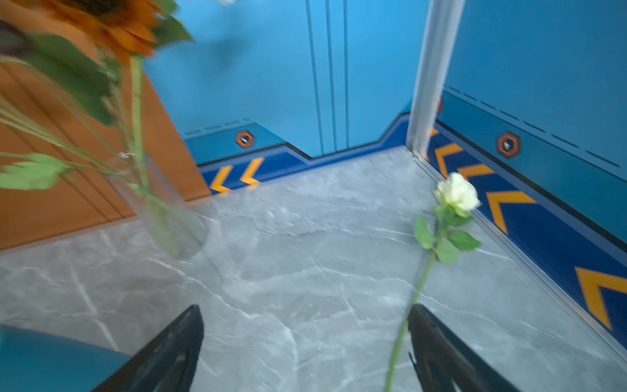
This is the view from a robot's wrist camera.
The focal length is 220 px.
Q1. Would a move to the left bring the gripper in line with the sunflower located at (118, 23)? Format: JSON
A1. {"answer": true}

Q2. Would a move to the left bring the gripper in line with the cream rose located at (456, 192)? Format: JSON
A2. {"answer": false}

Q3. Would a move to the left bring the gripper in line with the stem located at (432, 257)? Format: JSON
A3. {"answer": false}

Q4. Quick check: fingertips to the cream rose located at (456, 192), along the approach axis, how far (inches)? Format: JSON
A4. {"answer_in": 12.0}

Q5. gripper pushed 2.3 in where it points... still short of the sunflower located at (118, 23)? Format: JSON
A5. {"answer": true}

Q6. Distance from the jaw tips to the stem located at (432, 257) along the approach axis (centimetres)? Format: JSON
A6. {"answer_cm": 20.5}

